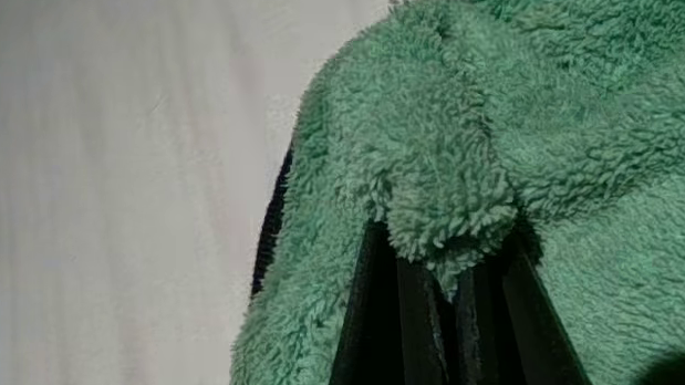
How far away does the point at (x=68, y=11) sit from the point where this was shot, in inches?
about 7.9 in

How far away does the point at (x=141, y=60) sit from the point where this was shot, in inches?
about 7.1 in

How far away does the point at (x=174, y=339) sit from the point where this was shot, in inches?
about 5.8 in

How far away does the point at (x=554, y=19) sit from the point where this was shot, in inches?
about 4.6 in

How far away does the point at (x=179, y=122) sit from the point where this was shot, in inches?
about 6.6 in

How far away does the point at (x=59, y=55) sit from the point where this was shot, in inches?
about 7.7 in

